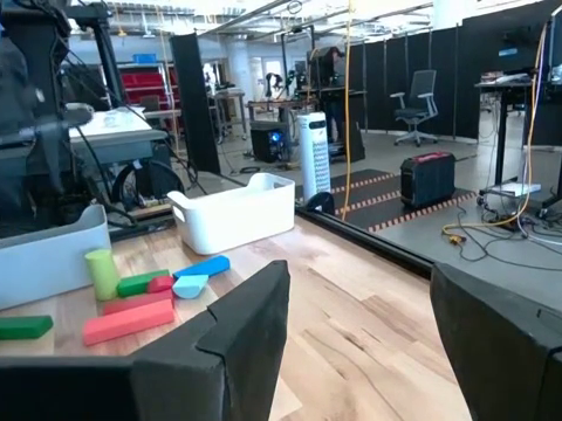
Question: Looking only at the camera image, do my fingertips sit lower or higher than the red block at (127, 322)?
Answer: Higher.

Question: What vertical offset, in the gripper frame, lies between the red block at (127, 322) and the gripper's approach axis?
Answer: 20.2 cm down.

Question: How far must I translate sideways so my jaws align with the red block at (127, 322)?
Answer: 22.9 cm left.

